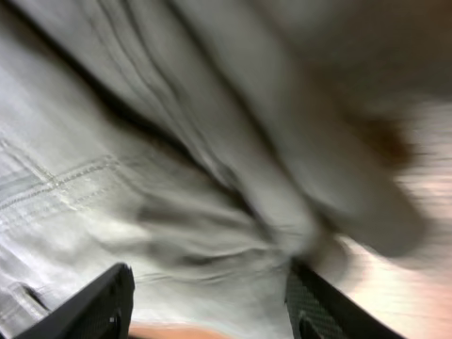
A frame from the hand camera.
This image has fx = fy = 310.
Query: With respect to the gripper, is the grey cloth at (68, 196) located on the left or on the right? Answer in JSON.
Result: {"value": "left"}
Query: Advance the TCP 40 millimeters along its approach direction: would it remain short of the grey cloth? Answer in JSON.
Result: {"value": true}
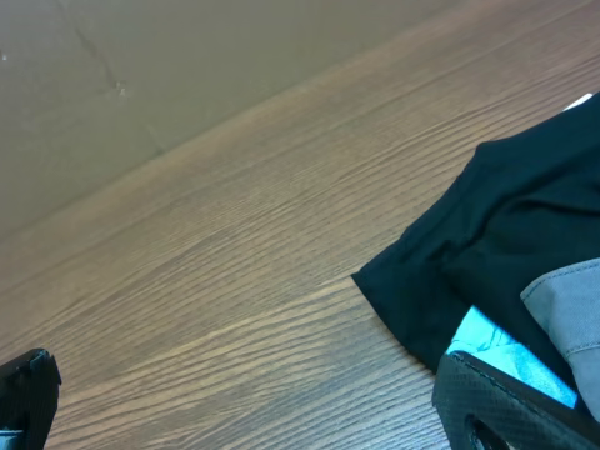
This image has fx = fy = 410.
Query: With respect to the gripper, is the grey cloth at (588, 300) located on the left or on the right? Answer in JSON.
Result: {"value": "right"}
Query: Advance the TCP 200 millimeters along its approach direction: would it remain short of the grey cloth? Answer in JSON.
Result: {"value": false}
